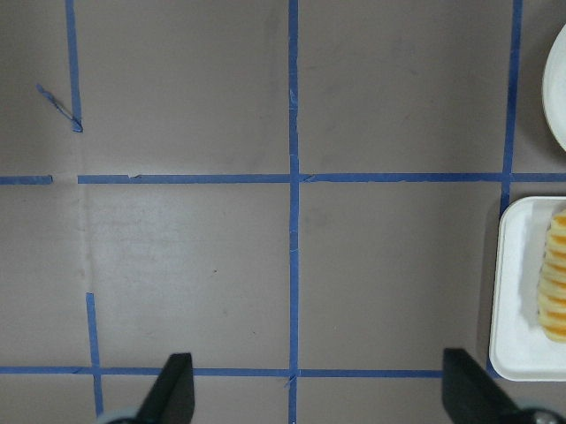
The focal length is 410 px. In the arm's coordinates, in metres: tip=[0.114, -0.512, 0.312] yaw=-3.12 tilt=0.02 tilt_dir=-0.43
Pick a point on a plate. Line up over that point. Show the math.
Plate: pixel (523, 355)
Going straight down, the gripper lands at: (303, 237)
Error right in the image ≈ 0.261 m
Error up in the image ≈ -0.150 m
Image right, in the arm's axes = (cos(yaw), sin(yaw)) = (cos(-3.12), sin(-3.12)) = (-1.000, -0.022)
Image up, in the arm's axes = (-sin(yaw), cos(yaw)) = (0.022, -1.000)
Move = error right · image right + error up · image up = 0.261 · (-1.000, -0.022) + (-0.150) · (0.022, -1.000) = (-0.264, 0.144) m
Target = tip + move = (0.114, -0.512) + (-0.264, 0.144) = (-0.150, -0.368) m
Length of the move = √((-0.264)² + 0.144²) = 0.301 m
Already lined up (within 0.02 m)? 0.301 ≥ 0.02, so no
